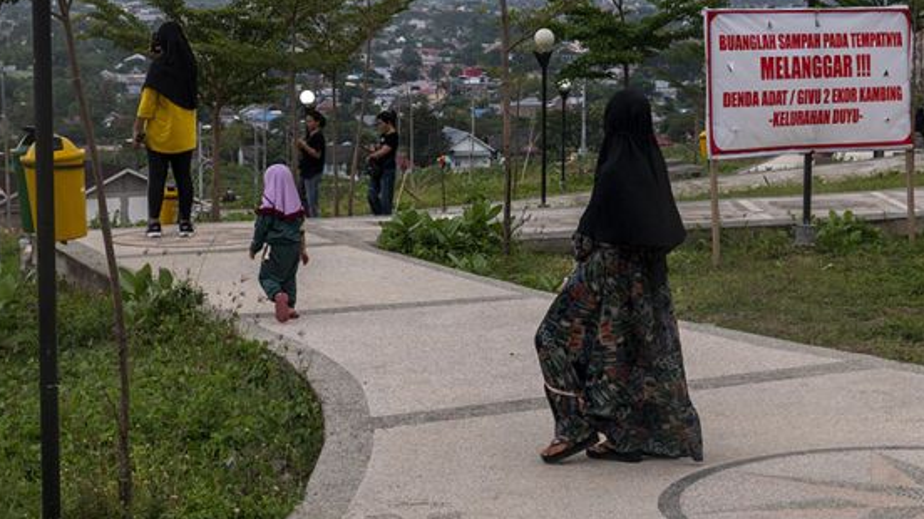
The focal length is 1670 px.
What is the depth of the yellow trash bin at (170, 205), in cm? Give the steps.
Edges: (170, 184), (168, 226)
Actual size ≈ 38.9 cm
Size in pixels = √((170 - 168)² + (226 - 184)²) = 42 px
Depth = focal length × actual size / size in pixels = 1670 × 38.9 / 42 = 1546.7 cm
